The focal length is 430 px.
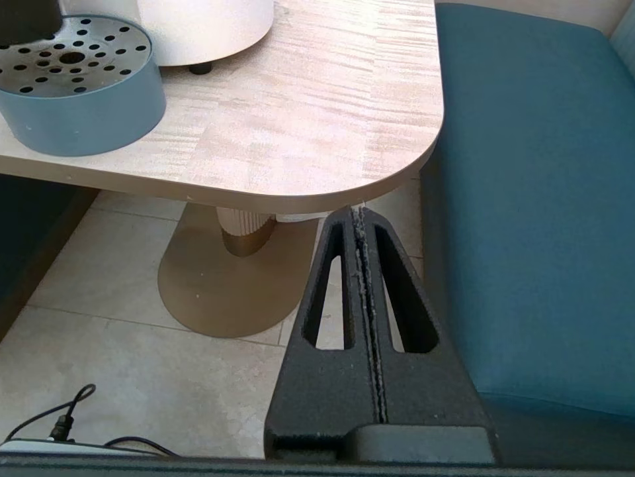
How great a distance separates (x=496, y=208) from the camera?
68.2 cm

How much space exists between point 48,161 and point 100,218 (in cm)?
93.8

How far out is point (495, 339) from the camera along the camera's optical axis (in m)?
0.540

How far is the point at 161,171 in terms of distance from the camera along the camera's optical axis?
0.305 meters

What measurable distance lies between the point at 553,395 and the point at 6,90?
24.32 inches

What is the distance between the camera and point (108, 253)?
107.7cm

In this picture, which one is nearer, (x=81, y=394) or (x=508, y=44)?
(x=81, y=394)

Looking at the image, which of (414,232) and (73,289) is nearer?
(73,289)

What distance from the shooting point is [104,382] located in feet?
2.871

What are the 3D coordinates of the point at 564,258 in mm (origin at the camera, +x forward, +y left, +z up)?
(619, -362, -30)

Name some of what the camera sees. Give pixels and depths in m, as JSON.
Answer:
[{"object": "table", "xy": [301, 120], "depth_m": 0.348}]

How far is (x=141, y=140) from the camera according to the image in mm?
325

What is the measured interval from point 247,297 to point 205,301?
9.9 cm

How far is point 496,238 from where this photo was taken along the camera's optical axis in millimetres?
643

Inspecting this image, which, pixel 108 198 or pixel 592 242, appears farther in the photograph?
pixel 108 198

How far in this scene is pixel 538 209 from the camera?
68.2cm

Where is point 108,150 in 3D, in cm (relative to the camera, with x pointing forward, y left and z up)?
(31.4, 15.6, 6.5)

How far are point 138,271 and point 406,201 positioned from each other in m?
0.773
